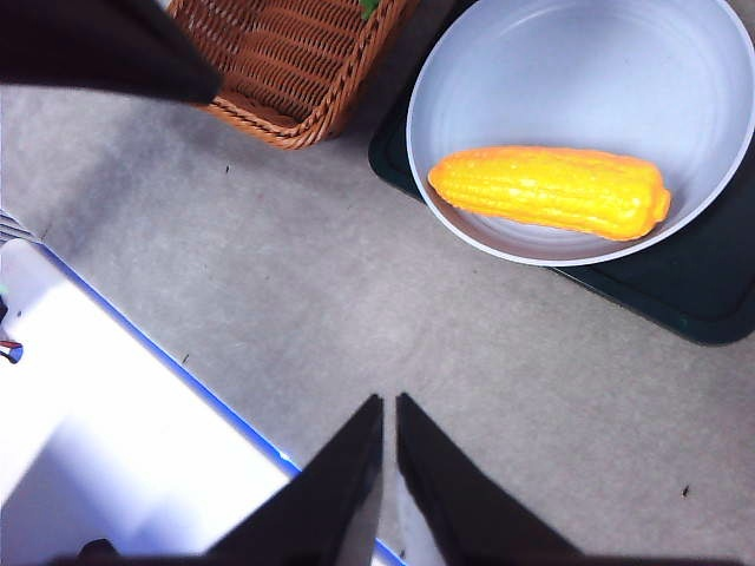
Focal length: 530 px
<question>Please give distance of the corn seen at (549, 192) from the plate seen at (566, 71). Use a full sentence.</question>
<answer>The segment joining the corn and the plate has a length of 11.0 centimeters.</answer>
<question>Would the corn make it through a 7.6 centimeters-wide passage?</question>
<answer>Yep.</answer>
<question>What would the corn measure tip to tip? Tell me briefly.</question>
<answer>At full length, the corn measures close to 13.2 centimeters.</answer>
<question>Guess how far the corn is from the lens. Use a full sentence.</question>
<answer>In camera coordinates, the corn has a depth of 29.1 centimeters.</answer>
